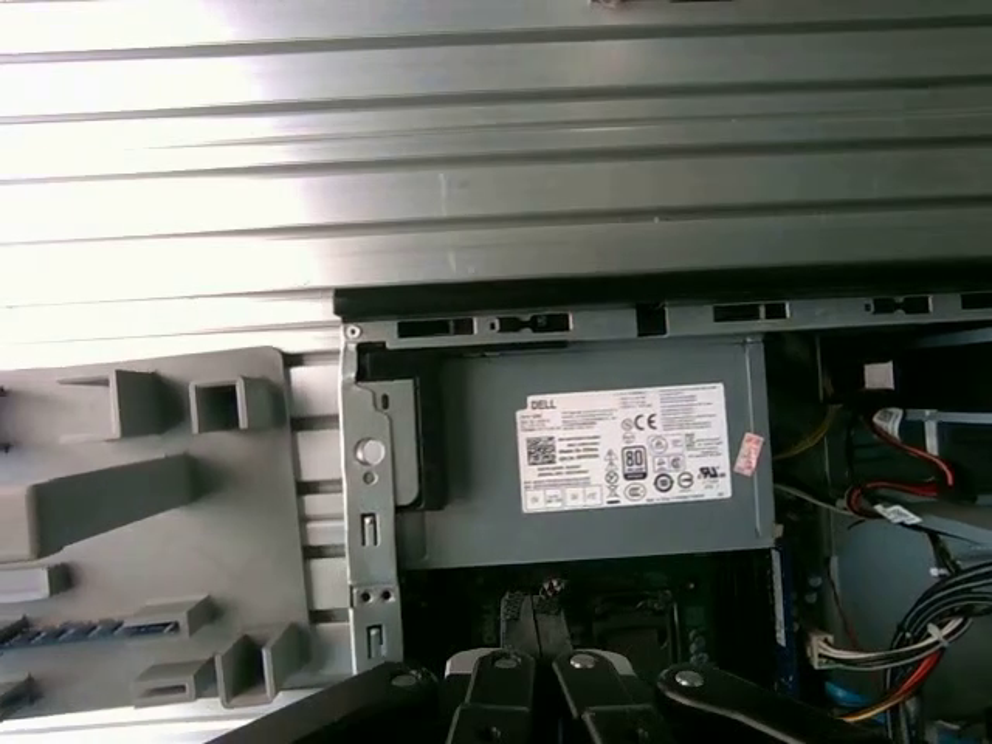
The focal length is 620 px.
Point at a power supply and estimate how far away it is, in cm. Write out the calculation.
Location: (597, 467)
Endpoints: (444, 459), (754, 440)
Span in pixels = √((754 - 444)² + (459 - 440)²) = 311 px
Actual span ≈ 11.4 cm
Depth = focal length × actual span / span in pixels = 620 × 11.4 / 311 = 22.7 cm
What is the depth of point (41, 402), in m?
0.369
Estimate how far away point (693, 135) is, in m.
0.385
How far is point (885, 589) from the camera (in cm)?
37.6
